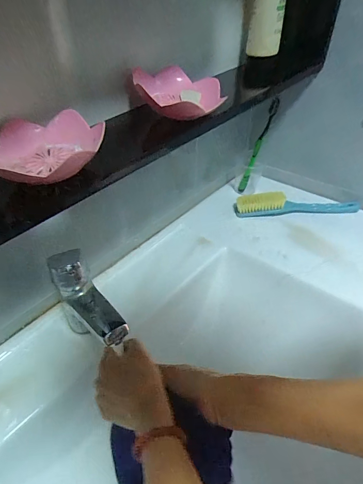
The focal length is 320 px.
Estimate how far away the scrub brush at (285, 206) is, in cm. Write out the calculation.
Edge pixels: (233, 209), (358, 204)
True size across the view ≈ 24.3 cm
Size in the image = √((358 - 233)² + (209 - 204)²) = 125 px
Distance from the camera = focal length × true size / size in the image = 320 × 24.3 / 125 = 62.2 cm
